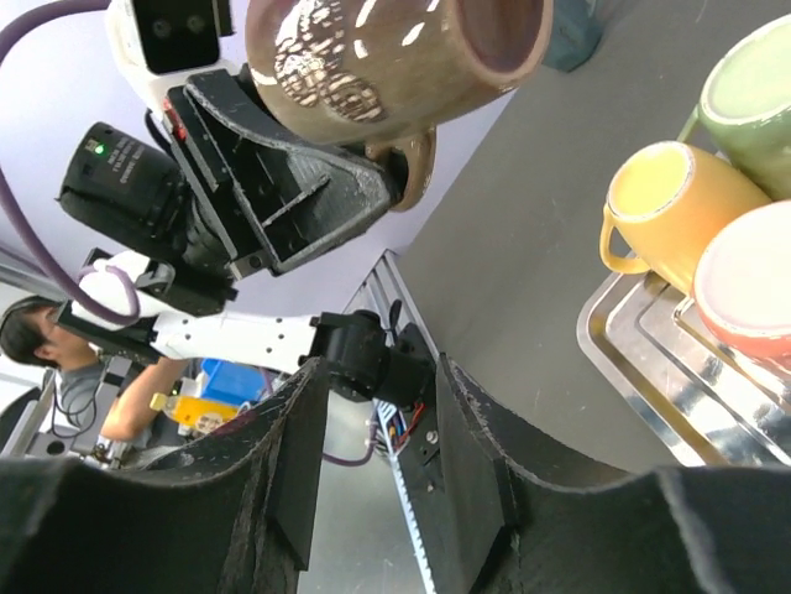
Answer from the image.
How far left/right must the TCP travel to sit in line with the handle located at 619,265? Right by 7.3 inches
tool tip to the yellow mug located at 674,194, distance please About 8.9 inches
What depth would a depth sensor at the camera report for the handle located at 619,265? About 15.3 inches
